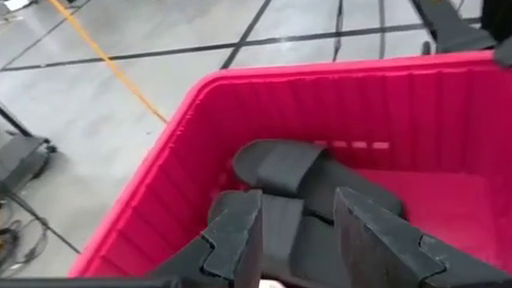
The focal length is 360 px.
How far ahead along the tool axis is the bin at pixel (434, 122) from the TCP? 351 mm.
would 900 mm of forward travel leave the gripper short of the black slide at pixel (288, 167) Nope.
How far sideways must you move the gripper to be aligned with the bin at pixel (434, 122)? 215 mm right.
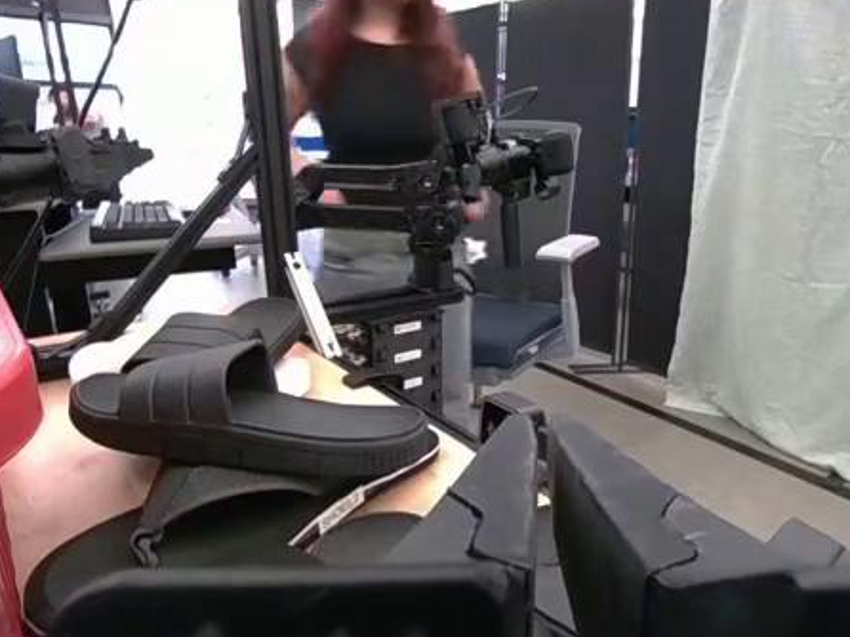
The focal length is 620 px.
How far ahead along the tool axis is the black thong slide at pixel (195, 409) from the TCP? 236 mm.
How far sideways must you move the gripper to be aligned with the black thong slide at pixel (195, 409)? 184 mm left.
